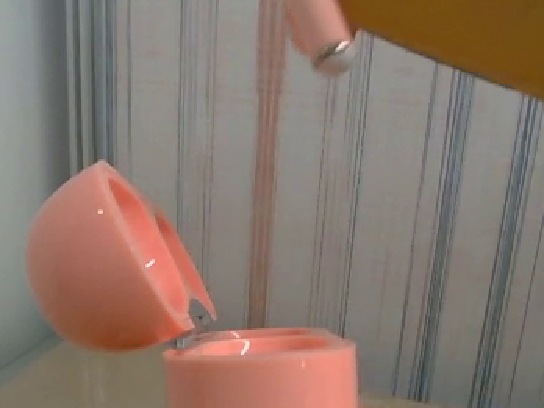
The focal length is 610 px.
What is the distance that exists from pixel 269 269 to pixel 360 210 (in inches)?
5.86

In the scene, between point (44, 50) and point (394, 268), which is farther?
point (44, 50)

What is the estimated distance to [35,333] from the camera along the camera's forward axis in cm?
89.2

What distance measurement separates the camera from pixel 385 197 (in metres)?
0.747

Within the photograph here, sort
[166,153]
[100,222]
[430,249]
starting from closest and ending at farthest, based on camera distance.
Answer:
[100,222]
[430,249]
[166,153]

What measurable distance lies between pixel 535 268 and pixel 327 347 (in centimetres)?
71.7

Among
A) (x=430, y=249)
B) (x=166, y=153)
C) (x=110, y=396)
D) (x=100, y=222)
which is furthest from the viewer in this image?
(x=166, y=153)

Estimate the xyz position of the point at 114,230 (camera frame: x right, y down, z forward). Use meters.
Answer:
(-0.019, 0.003, 0.075)

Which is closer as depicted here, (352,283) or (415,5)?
(415,5)

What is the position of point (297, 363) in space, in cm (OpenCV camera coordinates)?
(0.3, 1.6, 6.0)

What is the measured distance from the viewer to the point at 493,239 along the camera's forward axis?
28.33 inches

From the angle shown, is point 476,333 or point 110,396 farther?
point 476,333

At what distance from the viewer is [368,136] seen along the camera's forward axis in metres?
0.736

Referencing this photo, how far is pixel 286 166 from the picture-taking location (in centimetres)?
77.7

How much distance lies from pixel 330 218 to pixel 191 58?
26.9 cm

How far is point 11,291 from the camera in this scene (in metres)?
0.832

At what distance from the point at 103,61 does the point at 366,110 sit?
359 millimetres

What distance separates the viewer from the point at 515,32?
0.283ft

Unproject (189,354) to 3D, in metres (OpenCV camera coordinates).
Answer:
(-0.009, 0.016, 0.063)

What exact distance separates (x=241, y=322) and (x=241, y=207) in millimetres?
166

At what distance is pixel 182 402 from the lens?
0.062m

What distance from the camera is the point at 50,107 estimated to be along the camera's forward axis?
2.827 ft

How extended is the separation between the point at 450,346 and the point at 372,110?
0.309 metres
